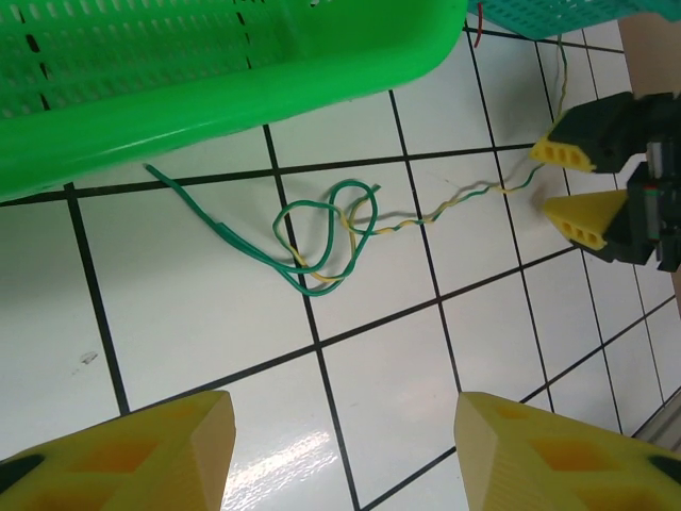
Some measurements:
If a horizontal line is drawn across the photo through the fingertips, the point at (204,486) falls below it.
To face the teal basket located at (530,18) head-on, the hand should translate 15.5 centimeters right and 9.6 centimeters up.
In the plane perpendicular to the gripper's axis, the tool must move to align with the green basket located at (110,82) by 10.6 centimeters left and 5.9 centimeters up.
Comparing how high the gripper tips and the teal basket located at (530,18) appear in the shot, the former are lower.
